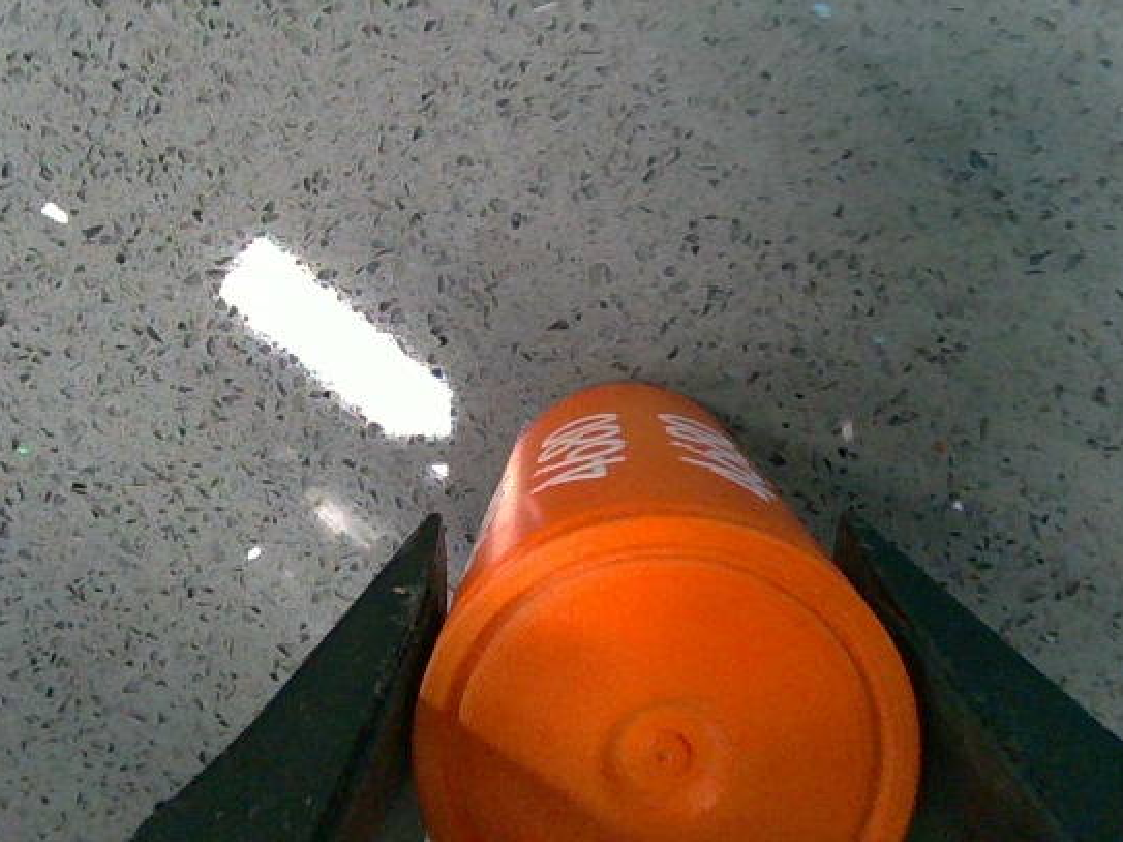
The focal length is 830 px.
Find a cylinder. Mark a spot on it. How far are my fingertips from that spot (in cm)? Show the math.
Where the fingertips would meet: at (616, 540), depth ≈ 10.0 cm
Cylinder: at (658, 667), depth ≈ 6.9 cm
Forward = object depth − fingertip depth = 6.9 − 10.0 = -3.1 cm
Right of the fingertips ≈ 0.1 cm
Down from the fingertips ≈ 0.4 cm
Total distance = √(forward² + right² + down²) = √((-3.1)² + 0.1² + 0.4²) = 3.1 cm
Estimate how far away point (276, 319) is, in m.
0.15
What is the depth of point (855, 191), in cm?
14.4
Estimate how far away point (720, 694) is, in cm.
6.9
